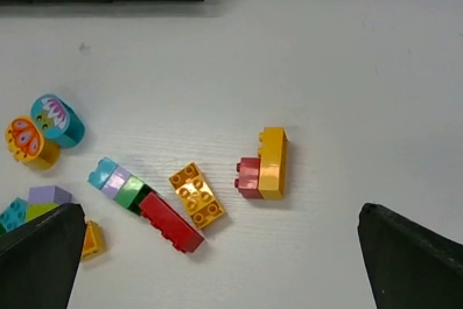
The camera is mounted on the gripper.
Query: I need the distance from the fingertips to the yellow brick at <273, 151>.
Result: roughly 11.1 inches
